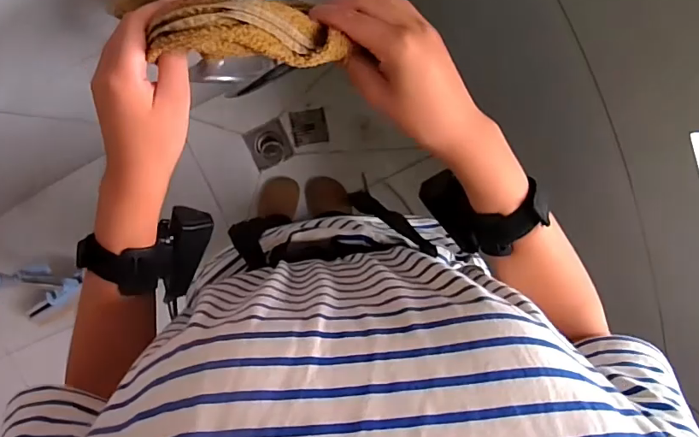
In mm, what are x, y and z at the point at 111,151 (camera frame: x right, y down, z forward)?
(-160, -46, 329)

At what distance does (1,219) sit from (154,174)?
121.0cm

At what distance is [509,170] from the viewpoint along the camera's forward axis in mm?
371

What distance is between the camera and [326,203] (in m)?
1.35

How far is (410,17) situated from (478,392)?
23.9cm

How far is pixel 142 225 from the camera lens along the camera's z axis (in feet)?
1.12

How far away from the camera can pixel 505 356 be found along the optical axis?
236 mm

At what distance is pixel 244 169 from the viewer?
134.0cm

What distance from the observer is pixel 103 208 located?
34.0 cm

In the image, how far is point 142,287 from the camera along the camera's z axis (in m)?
0.36

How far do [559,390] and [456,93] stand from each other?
7.91 inches

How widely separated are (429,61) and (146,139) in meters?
0.19

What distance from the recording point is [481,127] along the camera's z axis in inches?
14.02

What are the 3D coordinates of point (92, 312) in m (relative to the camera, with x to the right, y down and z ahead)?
(-0.184, 0.069, 0.345)

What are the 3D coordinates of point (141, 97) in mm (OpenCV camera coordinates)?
(-127, -77, 304)

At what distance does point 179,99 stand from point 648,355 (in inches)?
14.81

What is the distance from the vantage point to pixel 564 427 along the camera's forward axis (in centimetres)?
20.7
